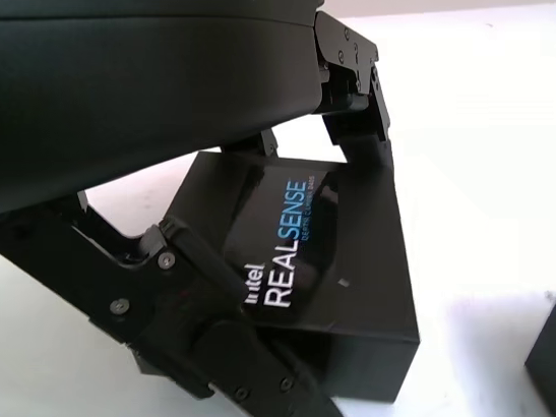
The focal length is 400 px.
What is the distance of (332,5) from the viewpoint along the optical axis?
0.374 m

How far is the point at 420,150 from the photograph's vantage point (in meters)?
0.248

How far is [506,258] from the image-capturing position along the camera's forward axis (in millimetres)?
191

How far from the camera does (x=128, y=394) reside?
157 mm

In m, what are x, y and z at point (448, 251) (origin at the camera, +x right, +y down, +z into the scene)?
(0.085, 0.021, 0.196)

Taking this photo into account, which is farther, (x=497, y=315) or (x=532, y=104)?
(x=532, y=104)

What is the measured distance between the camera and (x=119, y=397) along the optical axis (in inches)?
6.15

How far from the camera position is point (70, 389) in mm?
160

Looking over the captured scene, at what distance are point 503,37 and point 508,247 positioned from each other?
9.76 inches

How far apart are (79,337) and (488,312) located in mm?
178

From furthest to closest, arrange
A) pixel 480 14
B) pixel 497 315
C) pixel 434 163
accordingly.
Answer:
1. pixel 480 14
2. pixel 434 163
3. pixel 497 315

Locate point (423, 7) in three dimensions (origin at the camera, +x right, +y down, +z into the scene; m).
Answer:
(0.141, -0.195, 0.376)

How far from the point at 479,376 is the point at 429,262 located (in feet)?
0.179

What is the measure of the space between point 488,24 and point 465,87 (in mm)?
124

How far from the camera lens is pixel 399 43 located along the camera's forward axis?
34.1 centimetres

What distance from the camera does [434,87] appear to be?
29.4 cm

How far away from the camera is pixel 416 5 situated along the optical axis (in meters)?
0.374

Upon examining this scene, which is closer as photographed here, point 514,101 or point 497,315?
point 497,315

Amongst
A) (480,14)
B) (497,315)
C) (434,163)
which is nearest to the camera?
(497,315)

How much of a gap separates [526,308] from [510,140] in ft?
0.413

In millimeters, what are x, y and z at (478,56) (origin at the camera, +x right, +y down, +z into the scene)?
(169, -128, 327)
